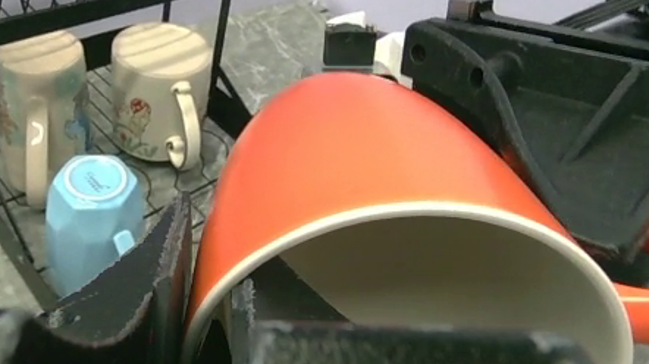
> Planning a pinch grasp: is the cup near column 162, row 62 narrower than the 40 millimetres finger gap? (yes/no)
No.
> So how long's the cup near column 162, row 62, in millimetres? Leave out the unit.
146
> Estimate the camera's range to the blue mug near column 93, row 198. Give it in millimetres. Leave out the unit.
425
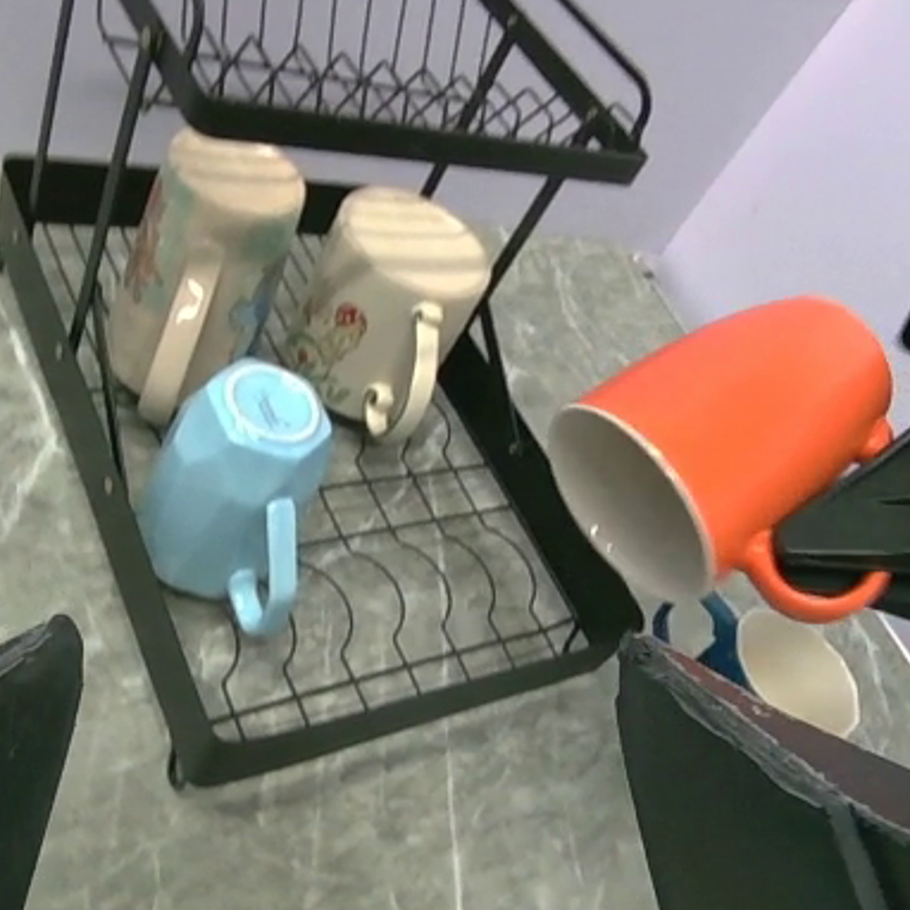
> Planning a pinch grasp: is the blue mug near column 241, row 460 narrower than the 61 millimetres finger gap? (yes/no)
No.
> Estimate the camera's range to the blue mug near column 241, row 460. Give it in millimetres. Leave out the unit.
430
